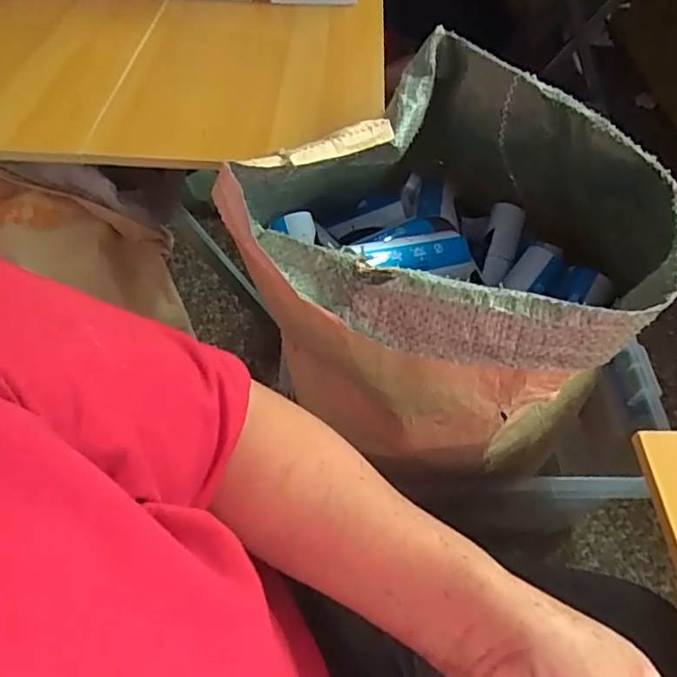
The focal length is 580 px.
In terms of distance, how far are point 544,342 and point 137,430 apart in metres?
0.23

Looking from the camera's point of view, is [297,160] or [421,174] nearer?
[297,160]

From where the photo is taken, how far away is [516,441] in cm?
52.0

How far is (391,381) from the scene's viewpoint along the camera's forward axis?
1.400ft

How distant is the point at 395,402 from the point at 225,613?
261 millimetres

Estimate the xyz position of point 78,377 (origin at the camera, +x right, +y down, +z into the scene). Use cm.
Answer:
(-9.2, 1.3, 21.0)

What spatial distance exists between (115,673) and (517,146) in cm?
49.0

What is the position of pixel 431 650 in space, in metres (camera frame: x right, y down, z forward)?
(0.044, 0.143, 0.277)

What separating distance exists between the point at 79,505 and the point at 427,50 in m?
0.52

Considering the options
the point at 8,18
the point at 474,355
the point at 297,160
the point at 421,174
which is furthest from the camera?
the point at 8,18

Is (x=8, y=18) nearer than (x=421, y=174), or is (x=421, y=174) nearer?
(x=421, y=174)

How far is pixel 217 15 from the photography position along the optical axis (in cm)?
81.3

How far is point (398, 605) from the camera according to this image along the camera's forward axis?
0.28 metres

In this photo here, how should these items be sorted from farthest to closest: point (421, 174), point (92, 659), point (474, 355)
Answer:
point (421, 174)
point (474, 355)
point (92, 659)

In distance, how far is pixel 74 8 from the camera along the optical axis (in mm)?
802

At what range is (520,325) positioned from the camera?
337 mm

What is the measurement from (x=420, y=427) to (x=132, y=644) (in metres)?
0.31

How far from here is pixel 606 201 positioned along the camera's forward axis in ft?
1.56

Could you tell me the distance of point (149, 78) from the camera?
0.90 metres

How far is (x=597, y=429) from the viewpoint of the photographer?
862mm

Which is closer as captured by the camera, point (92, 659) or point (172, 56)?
point (92, 659)

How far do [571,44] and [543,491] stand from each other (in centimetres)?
116.0

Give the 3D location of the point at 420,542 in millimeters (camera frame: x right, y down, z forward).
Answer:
(40, 97, 285)
